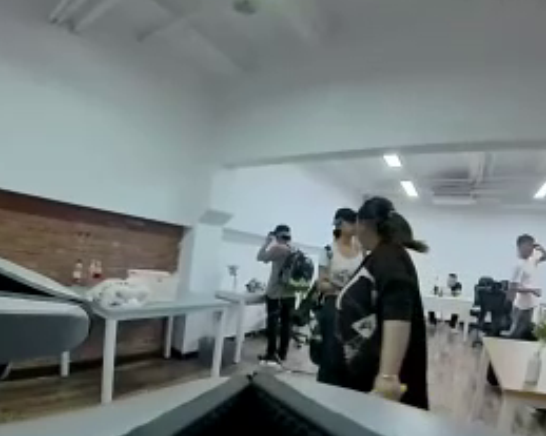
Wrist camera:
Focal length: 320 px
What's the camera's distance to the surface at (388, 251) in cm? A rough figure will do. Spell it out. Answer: One hundred thirty-one centimetres
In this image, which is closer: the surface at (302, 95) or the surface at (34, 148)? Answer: The surface at (34, 148)
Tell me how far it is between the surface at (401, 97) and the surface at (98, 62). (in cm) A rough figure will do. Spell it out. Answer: Two hundred sixty centimetres
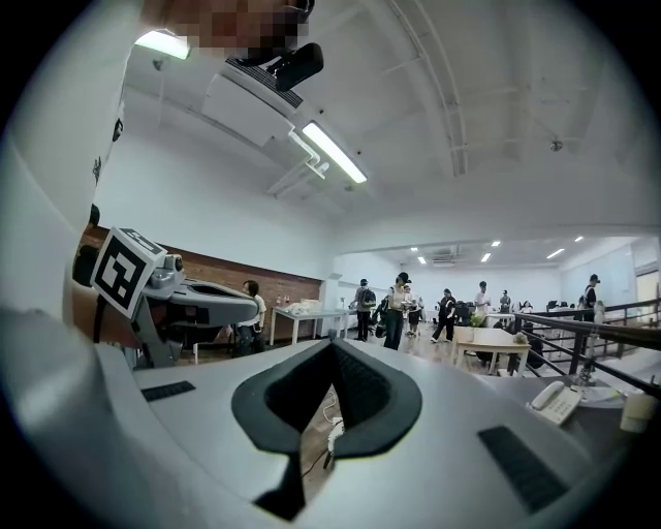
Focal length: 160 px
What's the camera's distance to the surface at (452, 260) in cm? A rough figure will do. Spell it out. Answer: Five hundred three centimetres
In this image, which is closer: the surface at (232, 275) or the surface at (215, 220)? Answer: The surface at (215, 220)
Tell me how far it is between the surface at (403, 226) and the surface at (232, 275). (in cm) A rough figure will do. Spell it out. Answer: Three hundred twenty-eight centimetres
